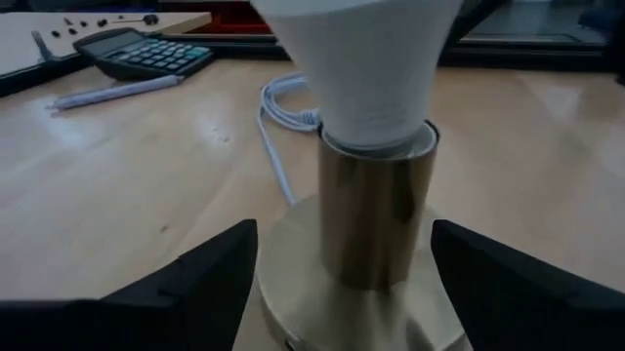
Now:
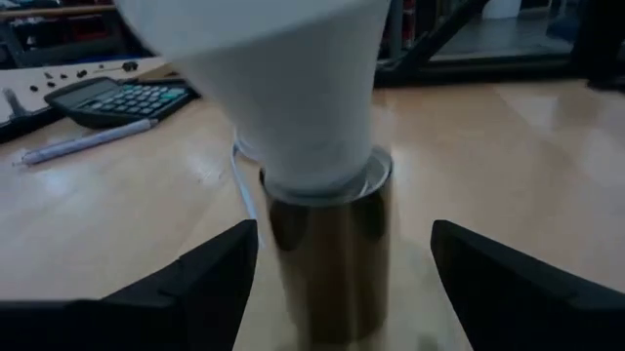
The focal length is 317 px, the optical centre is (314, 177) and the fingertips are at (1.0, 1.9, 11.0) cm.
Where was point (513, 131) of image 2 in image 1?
[533, 119]
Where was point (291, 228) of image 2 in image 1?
[343, 173]
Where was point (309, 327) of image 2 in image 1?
[337, 279]
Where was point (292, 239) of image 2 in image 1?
[341, 181]
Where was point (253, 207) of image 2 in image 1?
[282, 170]
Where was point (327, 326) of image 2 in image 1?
[353, 278]
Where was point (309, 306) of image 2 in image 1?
[343, 256]
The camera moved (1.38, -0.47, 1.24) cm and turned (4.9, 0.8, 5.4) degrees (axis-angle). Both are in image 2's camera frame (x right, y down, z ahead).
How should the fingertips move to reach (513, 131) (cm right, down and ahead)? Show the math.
Same point in image 1: (533, 119)
Lens distortion: small
With the camera's turn undone = (533, 119) rotated by (-4.9, -0.8, -5.4) degrees = (518, 127)
Shift in x = 518 - 513 = 5 px, too small to triangulate
Depth by eye ≈ 28.1 cm
Right of the camera ≈ 17.8 cm
Down from the camera ≈ -4.2 cm
Offset = (right, down, depth) - fingertips = (17.8, -4.2, 28.1) - (1.0, 1.9, 11.0) = (16.8, -6.1, 17.1) cm
Between the fingers? no
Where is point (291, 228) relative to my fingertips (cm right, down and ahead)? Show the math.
Same point in image 1: (343, 173)
Lens distortion: small
With the camera's turn undone = (343, 173) rotated by (-4.9, -0.8, -5.4) degrees = (339, 198)
Shift in x = 339 - 291 = 48 px
Pixels from centre = 339 - 314 = 25 px
Depth = (focal length * move right - pixels from centre * move ahead) / shift = (317 * 1.38 - 25 * 1.24) / 48 = (437.46 - 31) / 48 = 406.46 / 48 = 8.5 cm
Right of the camera = (x - centre x) * depth / focal length = (291 - 314) * 8.5 / 317 = -0.6 cm
Down from the camera = (y - centre y) * depth / focal length = (228 - 177) * 8.5 / 317 = 1.4 cm
Offset = (right, down, depth) - fingertips = (-0.6, 1.4, 8.5) - (1.0, 1.9, 11.0) = (-1.6, -0.5, -2.5) cm
Between the fingers? maybe
